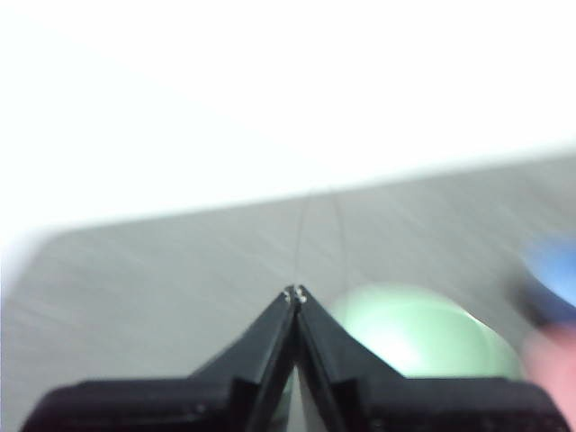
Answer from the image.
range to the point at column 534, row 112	91.4 cm.
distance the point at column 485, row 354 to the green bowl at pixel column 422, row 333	6.6 cm.
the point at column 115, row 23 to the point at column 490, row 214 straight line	71.2 cm.
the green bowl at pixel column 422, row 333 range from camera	42.9 cm.
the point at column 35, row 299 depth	59.6 cm.
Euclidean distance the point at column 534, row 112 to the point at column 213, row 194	72.7 cm.
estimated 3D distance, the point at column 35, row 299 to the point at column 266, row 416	64.1 cm.
